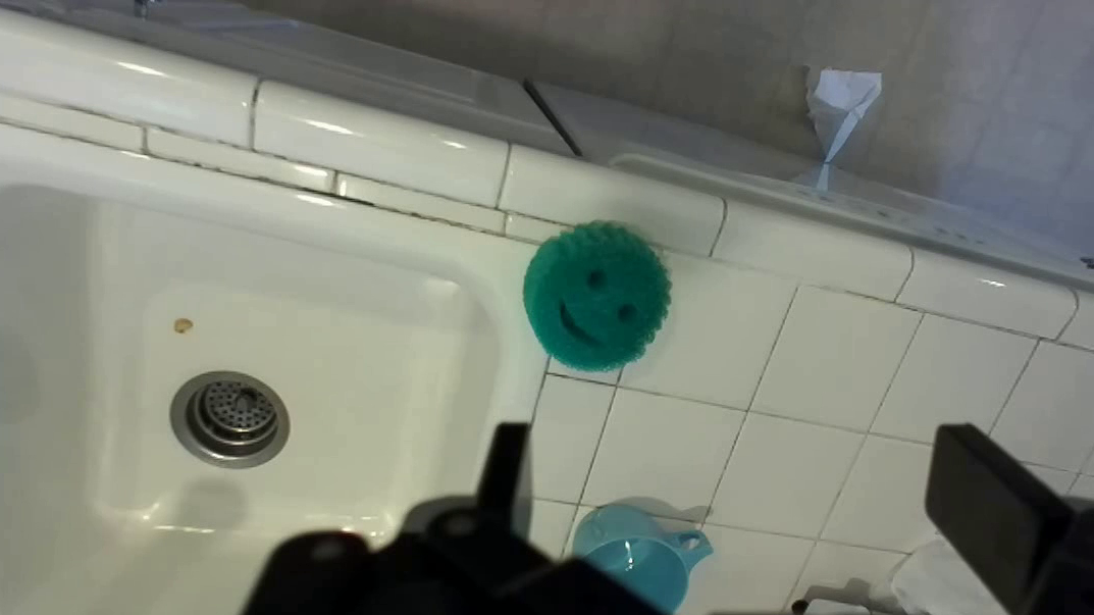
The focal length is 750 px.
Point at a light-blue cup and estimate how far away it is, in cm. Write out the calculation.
Location: (647, 557)
Endpoints: (586, 515), (689, 576)
Size in the image = sqrt((689 - 586)^2 + (576 - 515)^2) = 120 px
Real size: about 9.5 cm
Depth = focal length * real size / size in the image = 750 * 9.5 / 120 = 59.4 cm
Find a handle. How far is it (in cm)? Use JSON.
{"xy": [693, 547], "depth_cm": 57.8}
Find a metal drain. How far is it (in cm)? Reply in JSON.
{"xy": [226, 409], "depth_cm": 75.1}
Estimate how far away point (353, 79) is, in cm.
52.9
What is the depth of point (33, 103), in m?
0.435
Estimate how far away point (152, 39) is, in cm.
45.7
